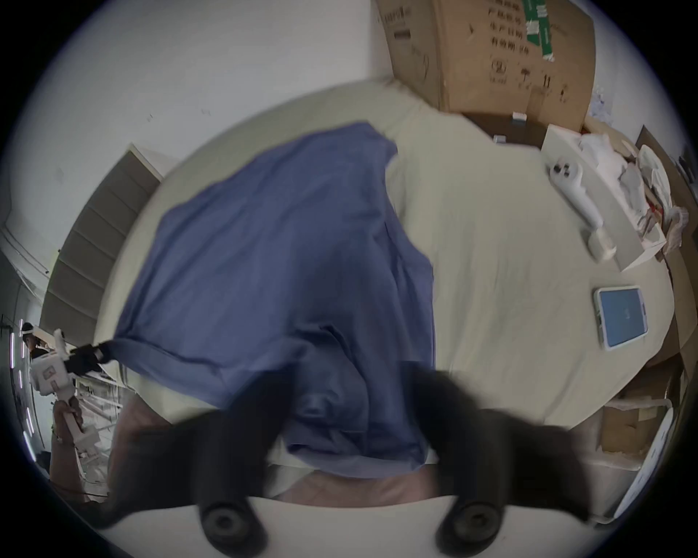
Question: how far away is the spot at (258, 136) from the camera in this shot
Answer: 488 millimeters

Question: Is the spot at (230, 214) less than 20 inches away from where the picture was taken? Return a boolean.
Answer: True

